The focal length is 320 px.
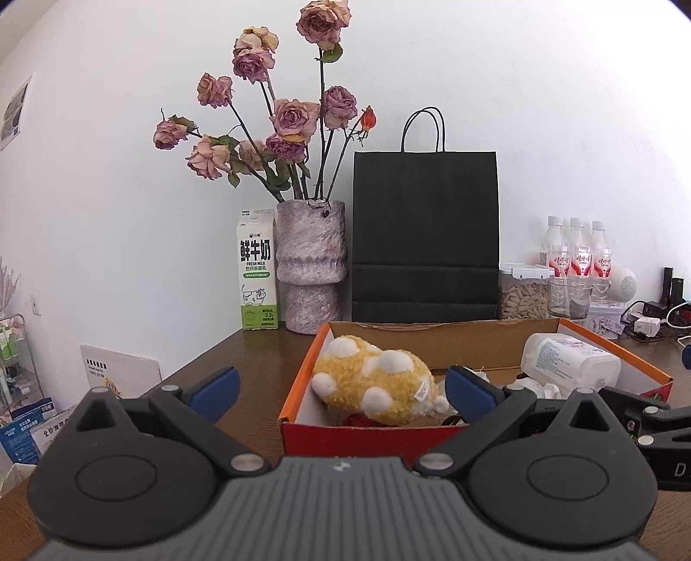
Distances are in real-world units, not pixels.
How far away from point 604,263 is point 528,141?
1.006 ft

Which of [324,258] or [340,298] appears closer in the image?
[324,258]

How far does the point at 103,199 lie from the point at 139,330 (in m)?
0.412

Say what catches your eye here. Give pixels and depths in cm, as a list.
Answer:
- open cardboard box [302, 370]: 25.1 cm
- milk carton [256, 269]: 59.2 cm
- black paper bag [426, 233]: 52.0 cm

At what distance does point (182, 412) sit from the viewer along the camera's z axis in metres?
0.076

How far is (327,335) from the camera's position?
1.209ft

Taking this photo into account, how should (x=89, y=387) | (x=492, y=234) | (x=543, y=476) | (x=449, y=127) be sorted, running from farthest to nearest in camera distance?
(x=89, y=387)
(x=449, y=127)
(x=492, y=234)
(x=543, y=476)

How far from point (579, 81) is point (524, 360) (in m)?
0.720

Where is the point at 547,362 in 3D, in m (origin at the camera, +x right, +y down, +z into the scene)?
(0.181, 0.065, 0.240)

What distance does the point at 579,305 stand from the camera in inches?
18.02

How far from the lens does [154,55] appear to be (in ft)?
2.086

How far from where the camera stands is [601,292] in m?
0.525

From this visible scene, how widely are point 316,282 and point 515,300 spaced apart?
352 mm

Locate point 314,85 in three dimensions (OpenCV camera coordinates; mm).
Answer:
(-62, -444, 601)

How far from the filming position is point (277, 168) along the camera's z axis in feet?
1.784

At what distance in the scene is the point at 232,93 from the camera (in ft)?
2.069

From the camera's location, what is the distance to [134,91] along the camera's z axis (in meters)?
0.666

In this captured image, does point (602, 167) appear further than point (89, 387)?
No
